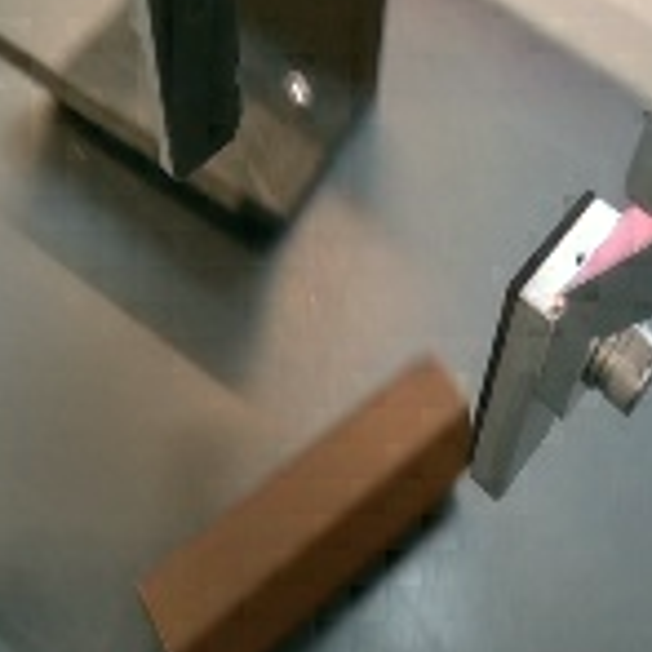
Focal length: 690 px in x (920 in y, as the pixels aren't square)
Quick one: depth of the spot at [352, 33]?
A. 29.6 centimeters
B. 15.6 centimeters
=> A. 29.6 centimeters
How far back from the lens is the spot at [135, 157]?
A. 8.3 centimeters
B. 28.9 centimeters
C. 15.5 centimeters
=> B. 28.9 centimeters
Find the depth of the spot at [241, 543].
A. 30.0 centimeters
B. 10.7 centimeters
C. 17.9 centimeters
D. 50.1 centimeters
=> C. 17.9 centimeters
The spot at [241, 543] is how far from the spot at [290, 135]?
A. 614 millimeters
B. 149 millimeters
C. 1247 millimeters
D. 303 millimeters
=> B. 149 millimeters
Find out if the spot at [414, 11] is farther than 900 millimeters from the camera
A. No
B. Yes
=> A. No
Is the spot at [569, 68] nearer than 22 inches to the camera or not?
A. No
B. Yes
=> B. Yes
